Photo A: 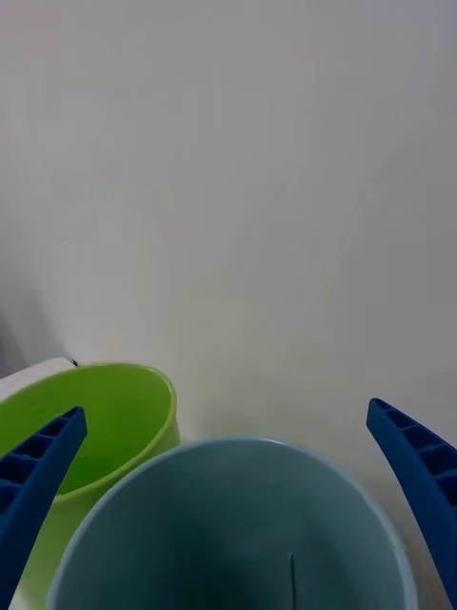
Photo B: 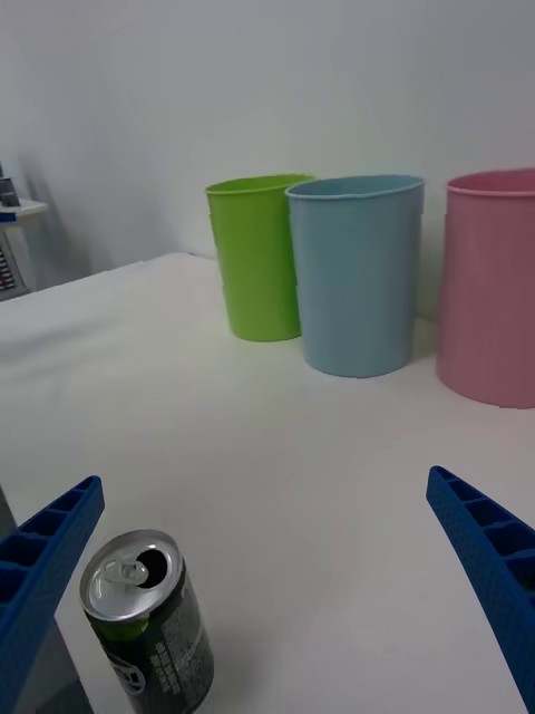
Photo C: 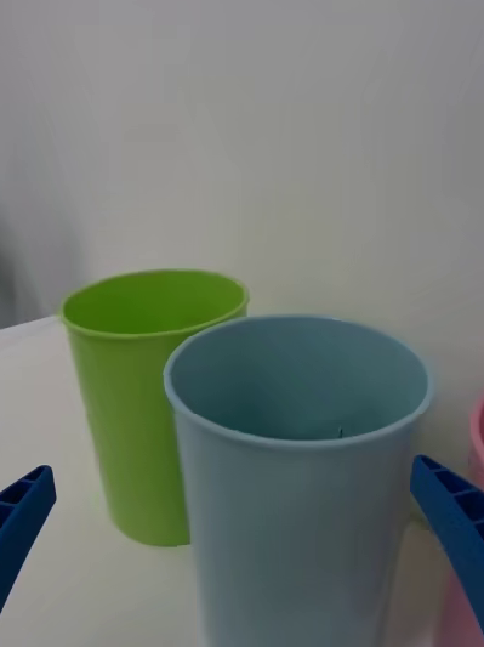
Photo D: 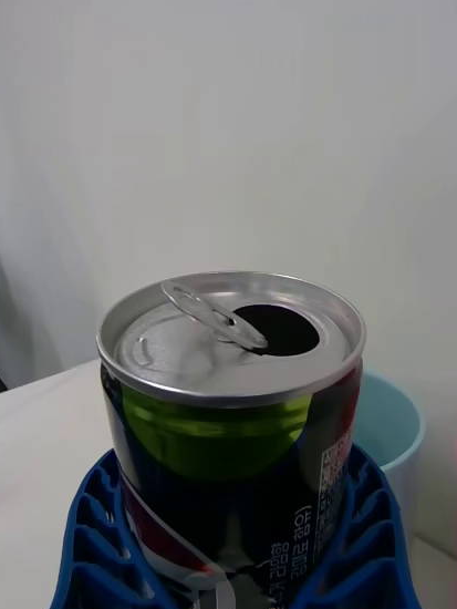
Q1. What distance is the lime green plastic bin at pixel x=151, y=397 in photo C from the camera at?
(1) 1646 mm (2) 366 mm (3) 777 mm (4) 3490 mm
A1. 2

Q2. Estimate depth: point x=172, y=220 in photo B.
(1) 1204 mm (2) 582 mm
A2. 1

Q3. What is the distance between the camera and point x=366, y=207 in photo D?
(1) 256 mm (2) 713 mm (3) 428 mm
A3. 3

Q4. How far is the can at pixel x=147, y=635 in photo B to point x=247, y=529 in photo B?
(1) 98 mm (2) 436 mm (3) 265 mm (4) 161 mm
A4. 4

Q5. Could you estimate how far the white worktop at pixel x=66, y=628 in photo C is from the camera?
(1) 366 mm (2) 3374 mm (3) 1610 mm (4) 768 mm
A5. 1

